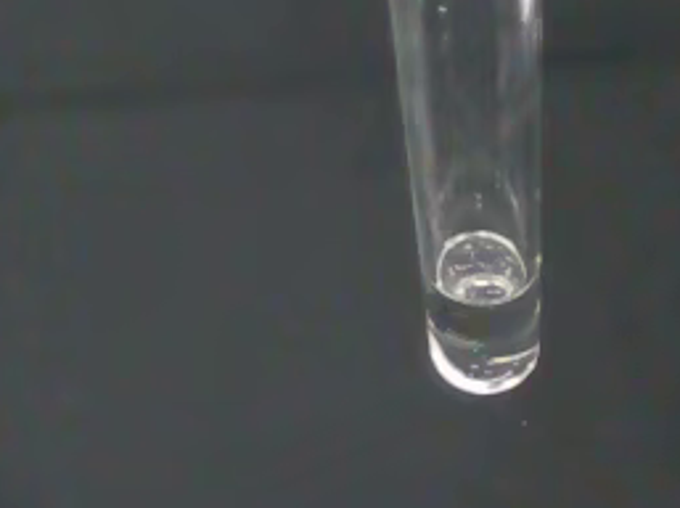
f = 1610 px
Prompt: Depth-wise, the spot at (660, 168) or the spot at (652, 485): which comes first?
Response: The spot at (652, 485).

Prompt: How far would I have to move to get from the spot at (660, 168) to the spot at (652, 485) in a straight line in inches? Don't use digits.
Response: Six inches.

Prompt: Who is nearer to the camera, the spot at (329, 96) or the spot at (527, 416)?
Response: The spot at (527, 416).

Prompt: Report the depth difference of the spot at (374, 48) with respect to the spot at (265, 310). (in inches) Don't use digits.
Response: Four inches.

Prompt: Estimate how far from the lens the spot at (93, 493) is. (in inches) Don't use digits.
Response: Nineteen inches.

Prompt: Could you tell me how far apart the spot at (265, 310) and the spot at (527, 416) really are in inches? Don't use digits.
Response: Four inches.

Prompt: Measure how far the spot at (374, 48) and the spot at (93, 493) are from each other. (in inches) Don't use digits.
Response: Nine inches.

